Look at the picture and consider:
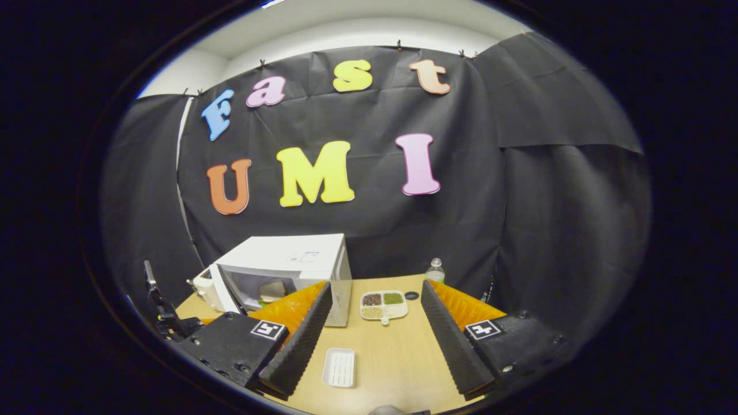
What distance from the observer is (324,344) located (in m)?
0.370

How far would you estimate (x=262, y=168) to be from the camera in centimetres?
76.1

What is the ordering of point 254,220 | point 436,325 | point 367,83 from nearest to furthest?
point 436,325 → point 367,83 → point 254,220

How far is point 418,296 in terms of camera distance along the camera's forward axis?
0.567 metres

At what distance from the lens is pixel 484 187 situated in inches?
29.83

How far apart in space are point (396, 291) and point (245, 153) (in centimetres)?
99.5

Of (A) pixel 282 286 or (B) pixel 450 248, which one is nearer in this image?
(A) pixel 282 286

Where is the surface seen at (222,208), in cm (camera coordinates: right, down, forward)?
(-83.4, -2.4, 78.2)

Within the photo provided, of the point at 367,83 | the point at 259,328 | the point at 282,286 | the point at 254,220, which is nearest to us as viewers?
the point at 259,328

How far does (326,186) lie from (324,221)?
0.582 feet

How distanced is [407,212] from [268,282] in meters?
0.664

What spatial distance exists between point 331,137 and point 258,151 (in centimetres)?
38.0

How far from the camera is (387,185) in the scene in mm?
786

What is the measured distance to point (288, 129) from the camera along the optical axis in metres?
0.742

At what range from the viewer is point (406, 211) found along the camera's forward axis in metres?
0.791

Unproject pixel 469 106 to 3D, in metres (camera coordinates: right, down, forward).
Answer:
(0.486, -0.597, 0.687)

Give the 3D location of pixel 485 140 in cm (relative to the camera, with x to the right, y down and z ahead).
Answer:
(54.9, -39.5, 71.1)

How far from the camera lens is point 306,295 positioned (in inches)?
4.58

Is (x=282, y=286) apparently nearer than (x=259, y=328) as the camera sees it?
No

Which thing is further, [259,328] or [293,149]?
[293,149]

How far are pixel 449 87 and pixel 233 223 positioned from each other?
1.405 m

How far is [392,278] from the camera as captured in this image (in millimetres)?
700

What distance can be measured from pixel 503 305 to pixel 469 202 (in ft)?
2.254
